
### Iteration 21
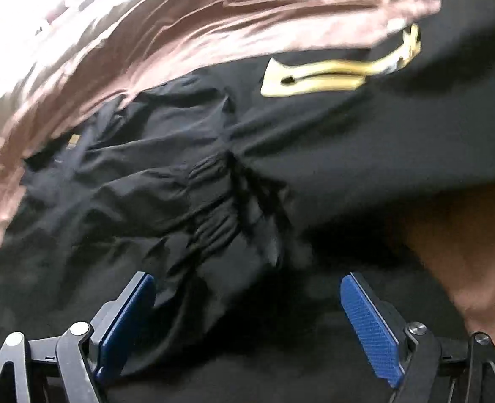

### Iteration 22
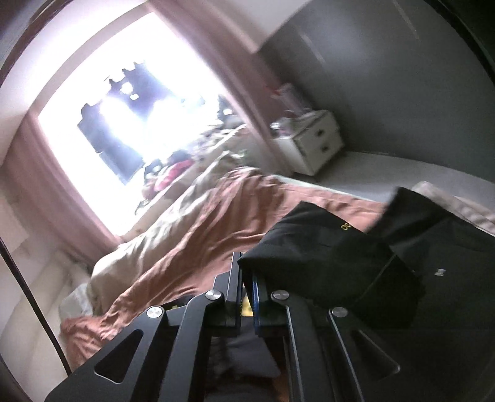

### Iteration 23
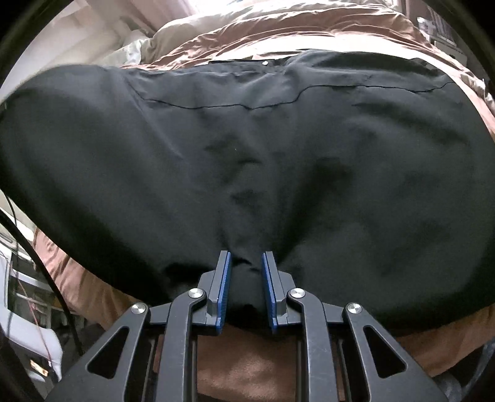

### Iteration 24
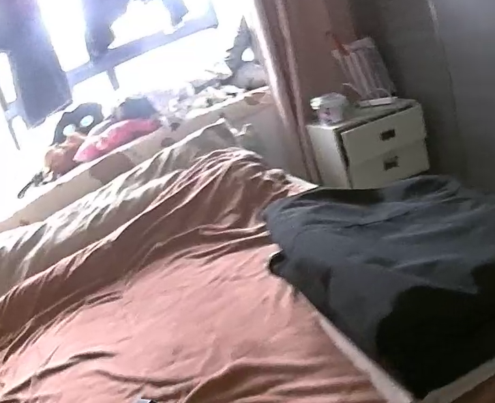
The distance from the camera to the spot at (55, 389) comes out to 24.5 in.
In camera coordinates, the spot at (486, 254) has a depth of 12.8 in.
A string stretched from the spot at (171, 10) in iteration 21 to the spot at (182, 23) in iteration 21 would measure 1.9 in.
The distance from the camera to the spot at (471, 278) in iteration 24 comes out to 11.8 in.
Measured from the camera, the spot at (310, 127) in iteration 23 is 5.1 in away.
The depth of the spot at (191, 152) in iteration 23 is 5.5 in.
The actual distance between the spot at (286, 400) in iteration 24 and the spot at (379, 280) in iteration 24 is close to 7.7 in.
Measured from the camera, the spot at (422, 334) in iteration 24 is 11.3 in away.
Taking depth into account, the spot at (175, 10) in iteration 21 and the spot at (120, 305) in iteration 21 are 21.2 in apart.
